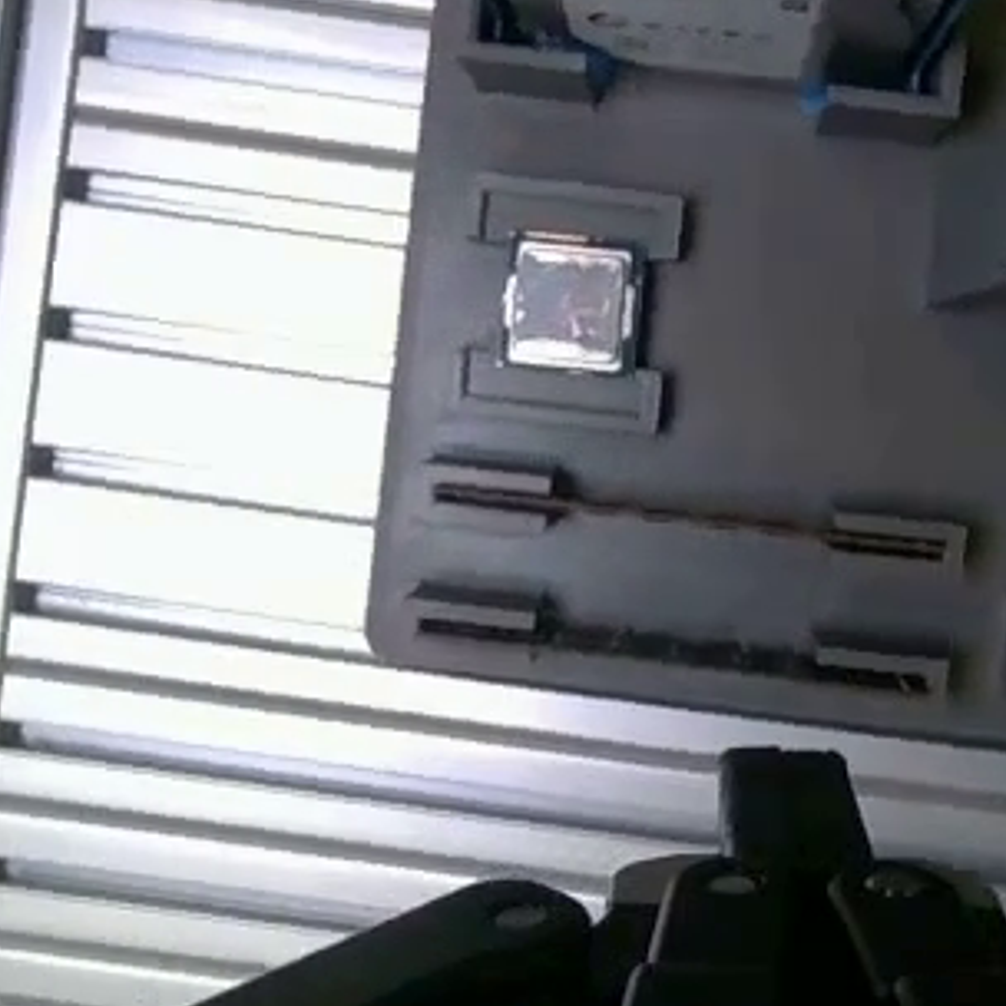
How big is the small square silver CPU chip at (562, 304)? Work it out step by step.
Physical span ≈ 3.5 cm
Edge pixels: (504, 301), (636, 310)
Span in pixels = sqrt((636 - 504)^2 + (310 - 301)^2) = 132 px
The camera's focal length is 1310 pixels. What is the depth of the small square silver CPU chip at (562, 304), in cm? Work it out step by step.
Depth = focal length * physical span / span in pixels = 1310 * 3.5 / 132 = 34.7 cm
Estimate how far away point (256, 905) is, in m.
0.373
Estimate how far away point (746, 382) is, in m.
0.358
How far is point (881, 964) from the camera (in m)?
0.100
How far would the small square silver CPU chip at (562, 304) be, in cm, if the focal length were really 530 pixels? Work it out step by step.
Depth = focal length * physical span / span in pixels = 530 * 3.5 / 132 = 14.1 cm
